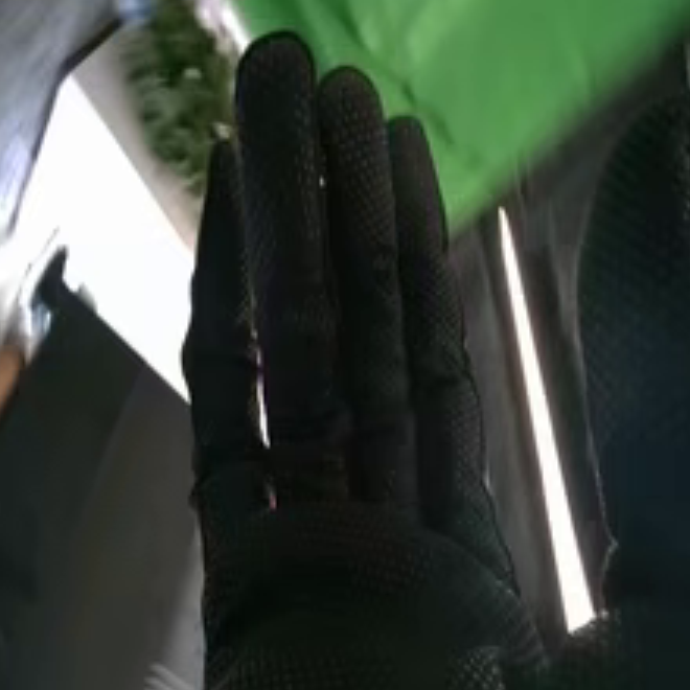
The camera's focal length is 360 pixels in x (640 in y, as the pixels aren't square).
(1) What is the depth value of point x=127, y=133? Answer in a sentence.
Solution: In camera coordinates, point x=127, y=133 has a depth of 2445 mm.
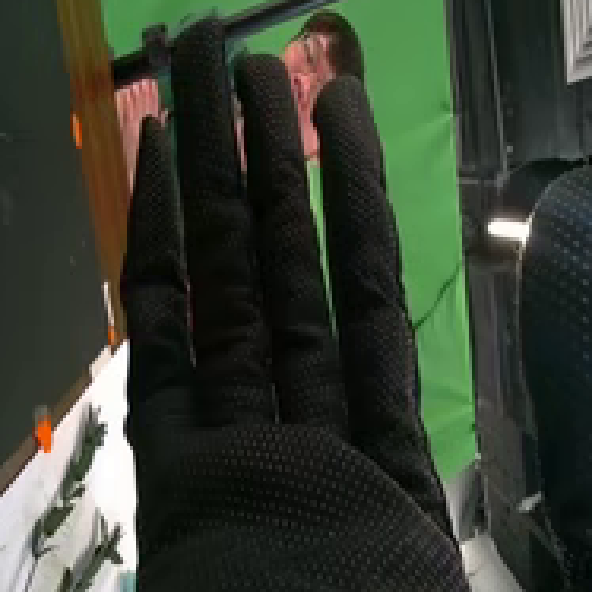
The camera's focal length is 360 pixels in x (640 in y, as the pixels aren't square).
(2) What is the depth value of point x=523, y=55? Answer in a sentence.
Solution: In camera coordinates, point x=523, y=55 has a depth of 2102 mm.
